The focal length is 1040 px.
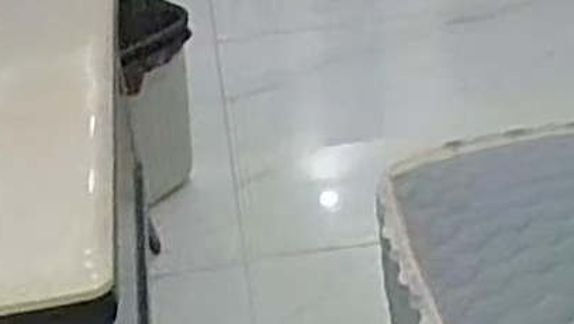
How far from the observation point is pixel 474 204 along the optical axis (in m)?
0.865

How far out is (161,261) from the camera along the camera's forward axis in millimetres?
1599

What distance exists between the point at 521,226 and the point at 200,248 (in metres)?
1.113

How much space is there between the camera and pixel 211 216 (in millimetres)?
1907

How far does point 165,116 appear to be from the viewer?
1661mm

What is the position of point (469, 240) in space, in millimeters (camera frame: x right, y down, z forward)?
(146, 62, 827)

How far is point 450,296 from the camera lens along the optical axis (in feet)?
2.603

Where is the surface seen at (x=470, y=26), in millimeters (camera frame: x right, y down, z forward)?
(377, -278, 2097)

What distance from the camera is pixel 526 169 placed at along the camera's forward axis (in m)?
0.888

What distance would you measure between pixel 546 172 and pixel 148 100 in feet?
2.801

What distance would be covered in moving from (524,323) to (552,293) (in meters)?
0.035

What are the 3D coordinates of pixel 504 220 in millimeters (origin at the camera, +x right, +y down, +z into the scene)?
(177, 47, 838)

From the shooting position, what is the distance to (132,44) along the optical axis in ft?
4.976

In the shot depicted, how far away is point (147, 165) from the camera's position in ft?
5.476

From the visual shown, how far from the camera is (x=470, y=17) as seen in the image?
6.855 ft

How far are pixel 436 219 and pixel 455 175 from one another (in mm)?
70
